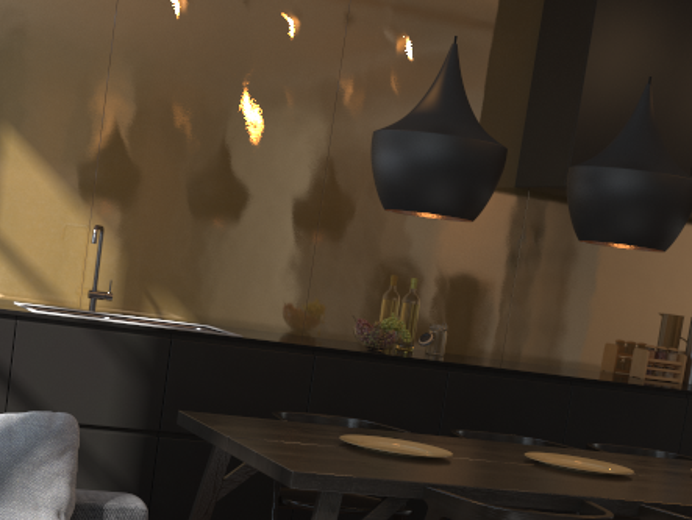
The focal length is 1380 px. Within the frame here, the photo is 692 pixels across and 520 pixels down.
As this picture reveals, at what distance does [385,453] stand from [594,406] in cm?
236

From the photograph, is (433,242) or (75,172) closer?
(75,172)

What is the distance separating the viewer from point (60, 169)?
19.8 feet

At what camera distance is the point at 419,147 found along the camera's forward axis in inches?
162

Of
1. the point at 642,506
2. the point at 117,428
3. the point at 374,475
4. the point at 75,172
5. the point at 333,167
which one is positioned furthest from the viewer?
the point at 333,167

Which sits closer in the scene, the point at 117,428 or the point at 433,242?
the point at 117,428

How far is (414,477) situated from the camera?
377 centimetres

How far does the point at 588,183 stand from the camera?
445cm

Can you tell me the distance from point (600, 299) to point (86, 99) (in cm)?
278

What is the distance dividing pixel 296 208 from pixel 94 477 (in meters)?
1.70

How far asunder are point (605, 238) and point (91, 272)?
256 cm

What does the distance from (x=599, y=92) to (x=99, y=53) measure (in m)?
2.26

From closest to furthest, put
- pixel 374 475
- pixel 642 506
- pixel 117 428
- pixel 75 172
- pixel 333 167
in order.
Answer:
pixel 374 475 < pixel 642 506 < pixel 117 428 < pixel 75 172 < pixel 333 167

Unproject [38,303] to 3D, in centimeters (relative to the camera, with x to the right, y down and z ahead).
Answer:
(-135, 19, 602)

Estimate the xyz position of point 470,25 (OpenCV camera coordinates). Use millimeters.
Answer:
(583, -1093, 6771)

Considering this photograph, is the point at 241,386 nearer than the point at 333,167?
Yes

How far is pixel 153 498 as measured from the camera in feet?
18.2

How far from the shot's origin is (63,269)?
239 inches

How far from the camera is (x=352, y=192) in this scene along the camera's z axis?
657 centimetres

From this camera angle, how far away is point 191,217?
6.28 meters

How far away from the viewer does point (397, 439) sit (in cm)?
448

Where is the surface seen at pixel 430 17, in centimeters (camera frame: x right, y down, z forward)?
(39, -112, 669)

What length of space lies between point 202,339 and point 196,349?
0.05 m
